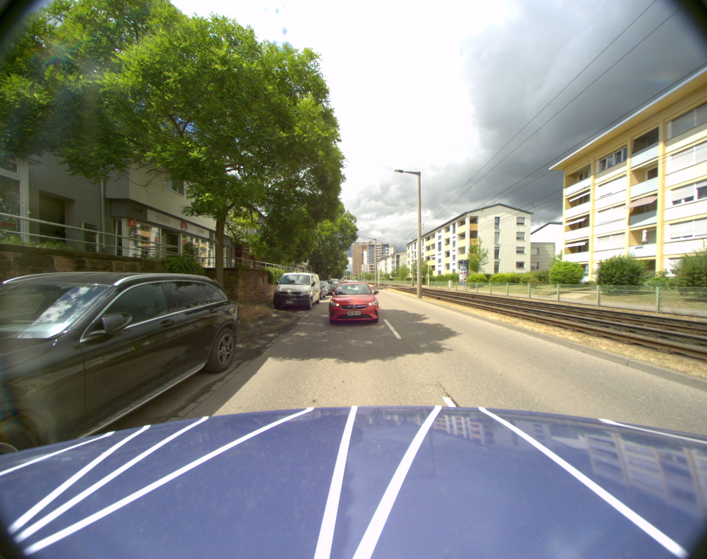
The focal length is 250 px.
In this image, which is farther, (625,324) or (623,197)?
(623,197)

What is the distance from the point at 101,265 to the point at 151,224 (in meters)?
7.51

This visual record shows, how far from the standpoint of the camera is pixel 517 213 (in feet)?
149

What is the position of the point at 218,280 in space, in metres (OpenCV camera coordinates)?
(-4.75, -0.07, 8.63)

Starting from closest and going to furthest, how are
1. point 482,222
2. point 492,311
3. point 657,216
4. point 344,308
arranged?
point 344,308 → point 492,311 → point 657,216 → point 482,222

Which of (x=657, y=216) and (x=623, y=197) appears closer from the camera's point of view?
(x=657, y=216)

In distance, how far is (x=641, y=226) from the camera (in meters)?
20.9

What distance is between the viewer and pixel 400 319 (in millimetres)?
10070

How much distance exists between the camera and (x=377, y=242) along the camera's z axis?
165 feet

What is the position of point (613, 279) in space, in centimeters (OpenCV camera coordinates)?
(1643, -21, 1578)

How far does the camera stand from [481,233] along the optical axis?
45.4 metres

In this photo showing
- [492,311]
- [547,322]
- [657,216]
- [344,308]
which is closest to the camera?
[344,308]

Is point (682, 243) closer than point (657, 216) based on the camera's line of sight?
Yes

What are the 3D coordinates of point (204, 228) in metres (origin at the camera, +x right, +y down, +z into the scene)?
(-8.63, -3.08, 14.25)

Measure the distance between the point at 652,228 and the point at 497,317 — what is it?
23.0 metres

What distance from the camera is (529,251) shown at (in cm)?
4570

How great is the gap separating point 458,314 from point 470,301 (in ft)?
27.0

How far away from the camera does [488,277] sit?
38.1 m

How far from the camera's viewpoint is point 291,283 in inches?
561

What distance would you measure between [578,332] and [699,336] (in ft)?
9.83

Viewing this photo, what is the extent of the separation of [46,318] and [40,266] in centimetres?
164

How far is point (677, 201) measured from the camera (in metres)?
18.9

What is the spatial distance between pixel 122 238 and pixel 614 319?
62.2 ft
